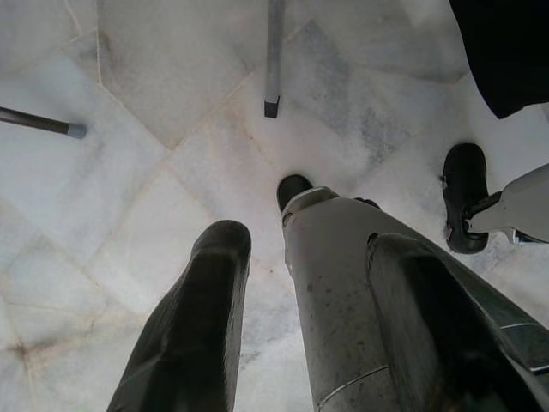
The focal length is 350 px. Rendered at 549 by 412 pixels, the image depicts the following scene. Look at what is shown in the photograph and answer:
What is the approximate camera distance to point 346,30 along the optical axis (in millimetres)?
594

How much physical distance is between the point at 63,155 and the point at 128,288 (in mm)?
277

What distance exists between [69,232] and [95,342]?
23.1 centimetres

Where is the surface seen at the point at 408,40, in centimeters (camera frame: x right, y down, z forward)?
(22.8, -28.2, 59.5)

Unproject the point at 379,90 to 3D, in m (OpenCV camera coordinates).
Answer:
(0.181, -0.200, 0.609)

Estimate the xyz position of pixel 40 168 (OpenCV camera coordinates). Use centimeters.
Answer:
(-43.8, -6.7, 64.4)

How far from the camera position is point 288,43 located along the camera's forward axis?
1.959ft

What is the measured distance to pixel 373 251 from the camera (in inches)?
3.71

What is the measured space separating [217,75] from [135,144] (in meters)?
0.192

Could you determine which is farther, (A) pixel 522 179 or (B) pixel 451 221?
(B) pixel 451 221

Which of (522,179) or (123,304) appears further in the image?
(123,304)

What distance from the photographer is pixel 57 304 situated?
0.688 meters

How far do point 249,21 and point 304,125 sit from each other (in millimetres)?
200

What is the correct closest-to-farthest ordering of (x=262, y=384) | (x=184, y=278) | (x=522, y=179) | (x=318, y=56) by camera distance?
(x=184, y=278), (x=522, y=179), (x=318, y=56), (x=262, y=384)

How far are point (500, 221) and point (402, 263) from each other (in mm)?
481

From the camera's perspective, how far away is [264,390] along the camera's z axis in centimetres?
70.1

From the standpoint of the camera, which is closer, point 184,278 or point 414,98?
point 184,278

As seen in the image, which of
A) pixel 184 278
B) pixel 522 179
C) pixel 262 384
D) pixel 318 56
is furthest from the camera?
pixel 262 384

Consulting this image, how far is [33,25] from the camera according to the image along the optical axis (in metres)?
0.604

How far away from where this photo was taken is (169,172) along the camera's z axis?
63.7 cm

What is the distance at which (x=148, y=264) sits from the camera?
2.190ft

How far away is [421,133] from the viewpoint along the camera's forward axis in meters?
0.619

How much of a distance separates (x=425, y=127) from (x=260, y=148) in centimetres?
29.7
